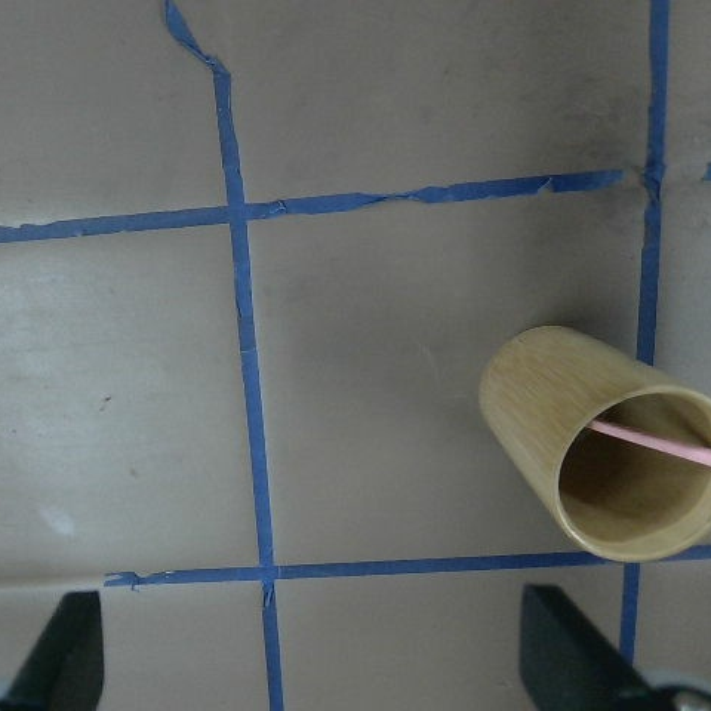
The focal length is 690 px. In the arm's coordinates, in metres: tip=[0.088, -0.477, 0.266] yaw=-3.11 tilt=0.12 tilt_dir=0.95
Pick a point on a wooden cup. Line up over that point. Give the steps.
Wooden cup: pixel (630, 502)
Spot straight below the gripper: (308, 365)
Gap right in the picture ≈ 0.161 m
Gap up in the picture ≈ -0.053 m
Picture right, in the arm's axes = (cos(yaw), sin(yaw)) = (cos(-3.11), sin(-3.11)) = (-1.000, -0.032)
Picture up, in the arm's axes = (-sin(yaw), cos(yaw)) = (0.032, -1.000)
Move = gap right × picture right + gap up × picture up = 0.161 × (-1.000, -0.032) + (-0.053) × (0.032, -1.000) = (-0.163, 0.048) m
Target = tip + move = (0.088, -0.477) + (-0.163, 0.048) = (-0.075, -0.429) m
Length of the move = √((-0.163)² + 0.048²) = 0.170 m
Lined up already (within 0.02 m)? 0.170 ≥ 0.02, so no
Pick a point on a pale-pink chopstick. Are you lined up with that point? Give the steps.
Pale-pink chopstick: pixel (692, 452)
Spot straight below the gripper: (308, 365)
Gap right in the picture ≈ 0.172 m
Gap up in the picture ≈ -0.015 m
Picture right, in the arm's axes = (cos(yaw), sin(yaw)) = (cos(-3.11), sin(-3.11)) = (-1.000, -0.032)
Picture up, in the arm's axes = (-sin(yaw), cos(yaw)) = (0.032, -1.000)
Move = gap right × picture right + gap up × picture up = 0.172 × (-1.000, -0.032) + (-0.015) × (0.032, -1.000) = (-0.172, 0.009) m
Target = tip + move = (0.088, -0.477) + (-0.172, 0.009) = (-0.084, -0.468) m
Length of the move = √((-0.172)² + 0.009²) = 0.172 m
Lined up (within 0.02 m)? 0.172 ≥ 0.02, so no
